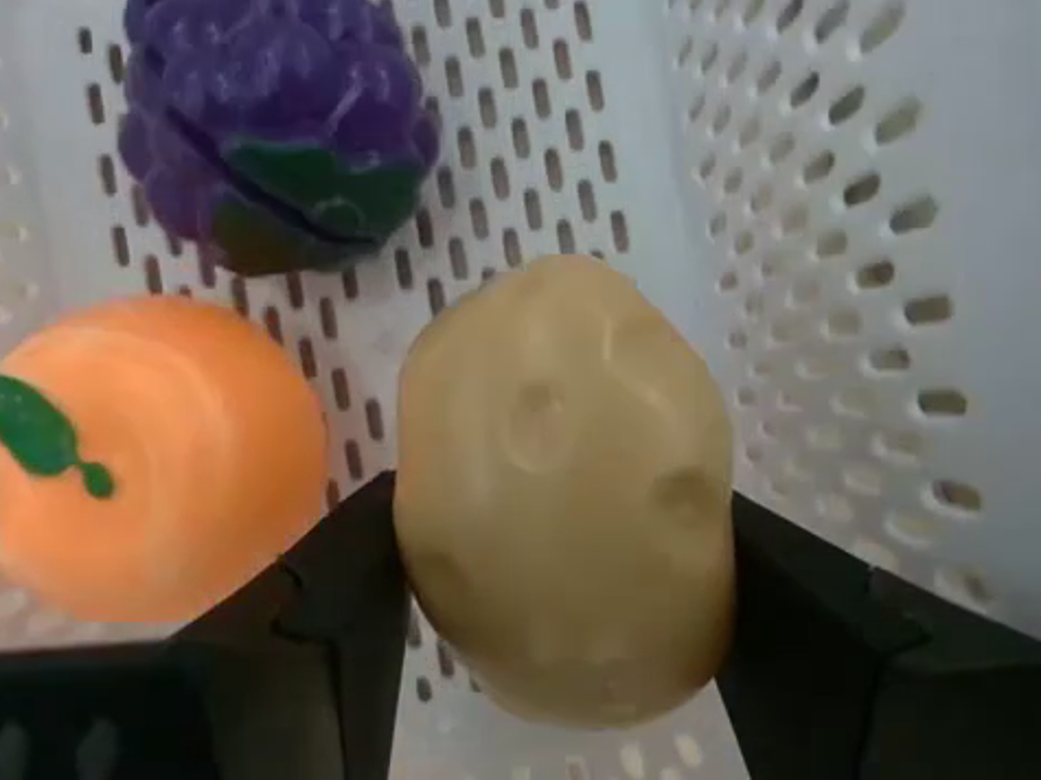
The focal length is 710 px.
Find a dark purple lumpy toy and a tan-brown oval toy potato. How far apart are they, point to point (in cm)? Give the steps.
Dark purple lumpy toy: at (279, 132), depth ≈ 10.1 cm
Tan-brown oval toy potato: at (566, 537), depth ≈ 7.8 cm
Difference in the image plane ≈ 6.6 cm
Depth difference = 10.1 - 7.8 = 2.3 cm
Distance = √(difference in the image plane² + depth difference²) = √(6.6² + 2.3²) = 7.0 cm
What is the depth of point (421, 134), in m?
0.110
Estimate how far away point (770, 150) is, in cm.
11.0
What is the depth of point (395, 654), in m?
0.080
